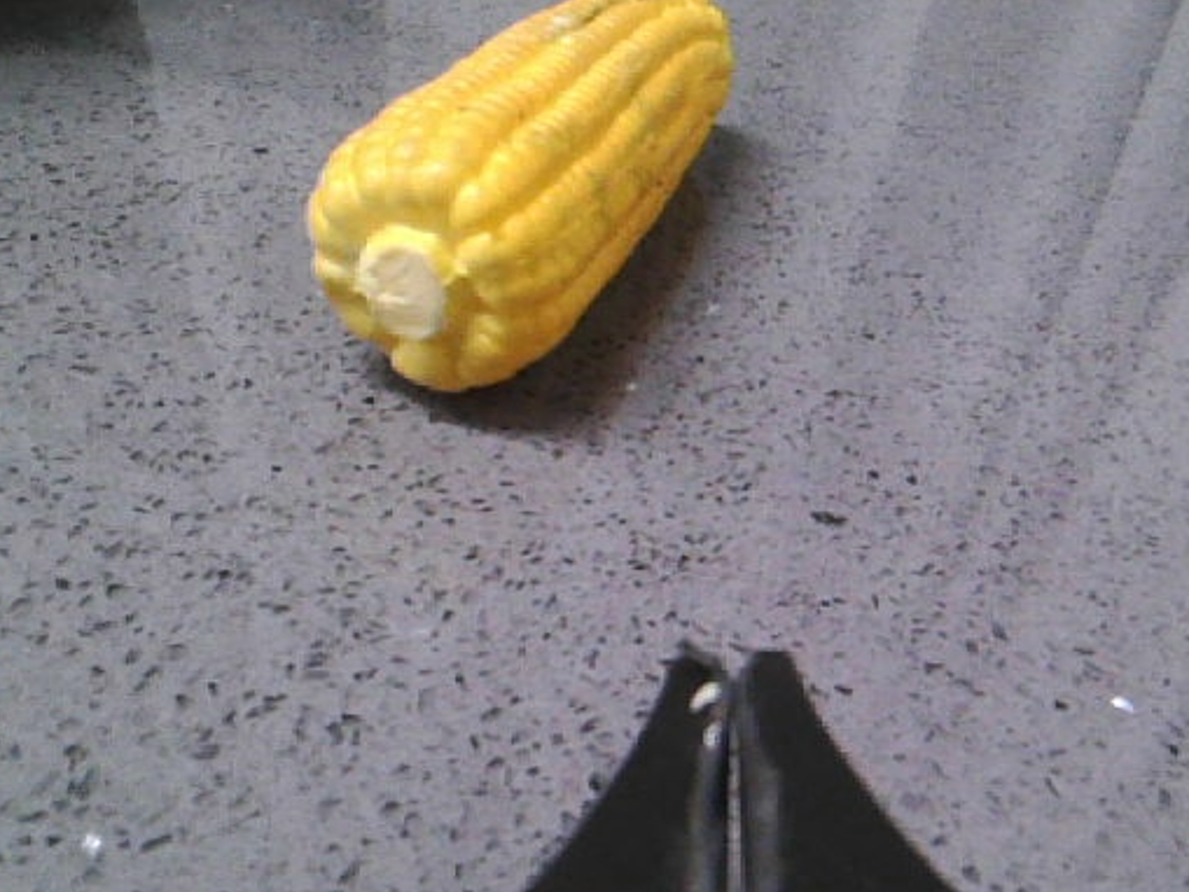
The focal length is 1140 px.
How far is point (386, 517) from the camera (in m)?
0.19
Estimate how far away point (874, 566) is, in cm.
20.0
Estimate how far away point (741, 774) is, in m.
0.09
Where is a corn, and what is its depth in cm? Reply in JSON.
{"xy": [475, 213], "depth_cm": 18.4}
